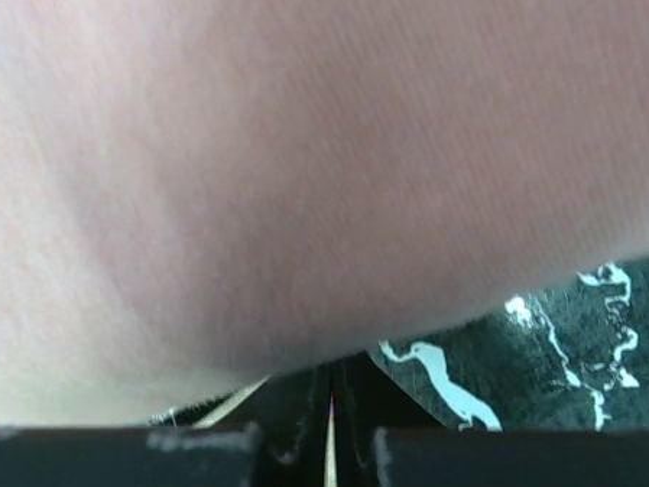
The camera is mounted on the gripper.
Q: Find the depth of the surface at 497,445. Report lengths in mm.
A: approximately 33 mm
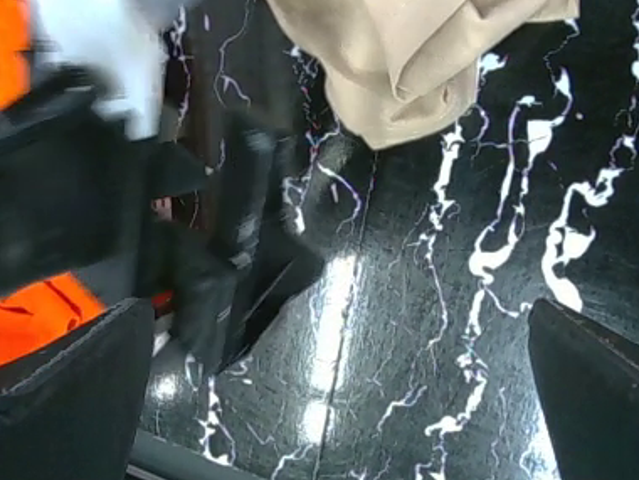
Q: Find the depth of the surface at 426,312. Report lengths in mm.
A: approximately 386 mm
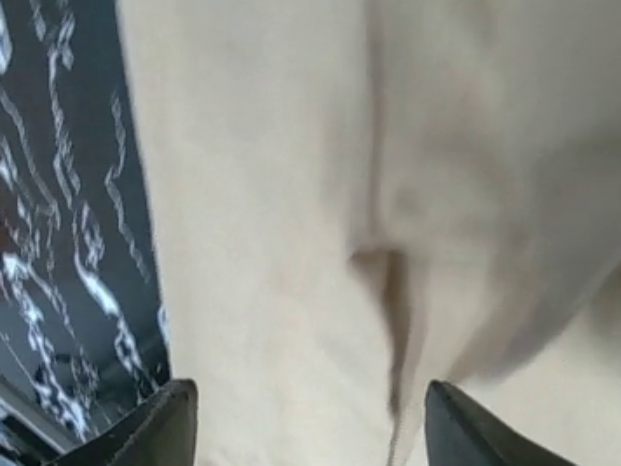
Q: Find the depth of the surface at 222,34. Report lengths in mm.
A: approximately 186 mm
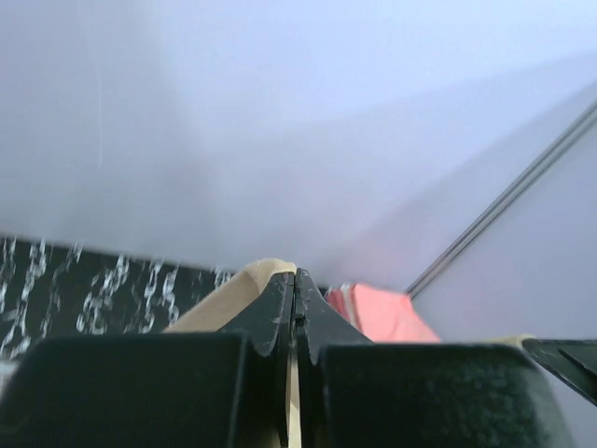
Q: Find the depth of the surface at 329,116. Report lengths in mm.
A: approximately 706 mm
